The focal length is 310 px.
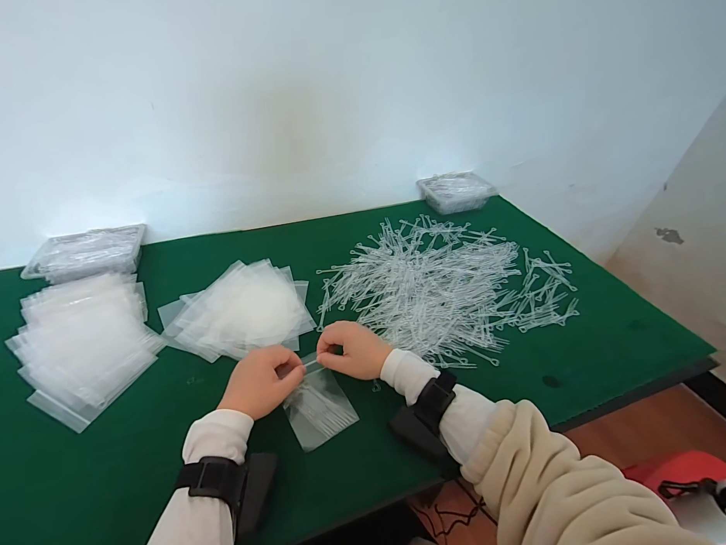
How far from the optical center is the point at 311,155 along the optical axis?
0.747m

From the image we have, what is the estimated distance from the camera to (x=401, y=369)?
40.5 cm

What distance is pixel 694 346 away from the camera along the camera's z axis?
0.495m

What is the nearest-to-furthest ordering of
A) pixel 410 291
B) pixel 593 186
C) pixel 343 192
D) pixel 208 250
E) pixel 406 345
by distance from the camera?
pixel 406 345
pixel 410 291
pixel 343 192
pixel 208 250
pixel 593 186

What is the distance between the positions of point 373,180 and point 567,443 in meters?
0.636

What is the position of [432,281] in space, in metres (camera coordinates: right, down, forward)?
(0.136, 0.019, 0.606)

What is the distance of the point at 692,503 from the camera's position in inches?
21.15

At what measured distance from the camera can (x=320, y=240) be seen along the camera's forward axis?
715 mm

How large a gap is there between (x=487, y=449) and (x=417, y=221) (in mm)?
543

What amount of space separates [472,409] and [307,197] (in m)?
0.599

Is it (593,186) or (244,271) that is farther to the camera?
(593,186)

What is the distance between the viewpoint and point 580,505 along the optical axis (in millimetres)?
262

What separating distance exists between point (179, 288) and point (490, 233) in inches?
33.17

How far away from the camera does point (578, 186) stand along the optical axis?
42.37 inches

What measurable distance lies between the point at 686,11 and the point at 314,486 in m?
1.703

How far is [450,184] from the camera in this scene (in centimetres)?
79.0

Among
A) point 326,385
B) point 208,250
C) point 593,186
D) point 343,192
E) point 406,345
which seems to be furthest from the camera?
point 593,186

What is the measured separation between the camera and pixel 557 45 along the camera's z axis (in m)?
1.028

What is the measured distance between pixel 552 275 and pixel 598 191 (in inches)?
28.94

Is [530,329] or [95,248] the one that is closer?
[530,329]

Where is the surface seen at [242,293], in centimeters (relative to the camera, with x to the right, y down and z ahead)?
(-21.8, 3.8, 56.1)

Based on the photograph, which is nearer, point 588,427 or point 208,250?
point 208,250

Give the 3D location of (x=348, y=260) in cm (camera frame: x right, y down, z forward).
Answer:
(-3.2, -2.6, 65.9)
